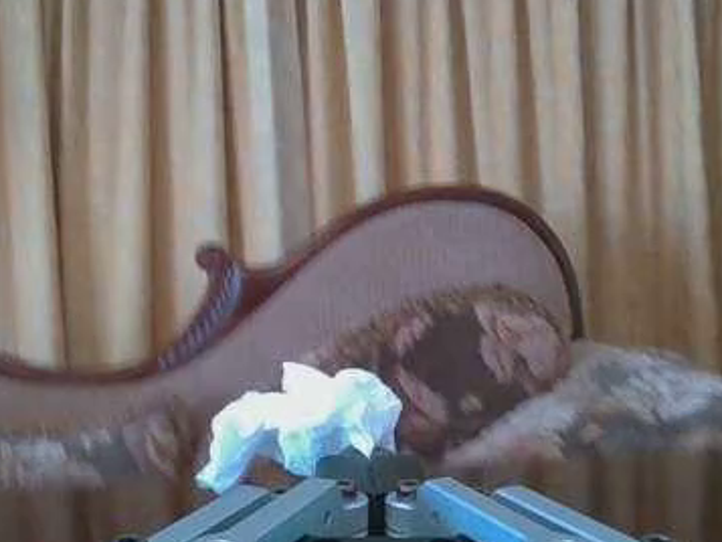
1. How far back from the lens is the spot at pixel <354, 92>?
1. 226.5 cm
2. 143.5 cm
1
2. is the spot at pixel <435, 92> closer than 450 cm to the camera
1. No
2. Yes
2
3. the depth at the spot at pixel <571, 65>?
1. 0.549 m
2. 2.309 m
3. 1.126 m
2
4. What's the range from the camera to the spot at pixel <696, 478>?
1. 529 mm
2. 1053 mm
1
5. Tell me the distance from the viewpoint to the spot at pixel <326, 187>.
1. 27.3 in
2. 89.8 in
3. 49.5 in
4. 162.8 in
2
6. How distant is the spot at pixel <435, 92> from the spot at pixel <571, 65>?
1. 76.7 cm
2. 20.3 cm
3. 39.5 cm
3
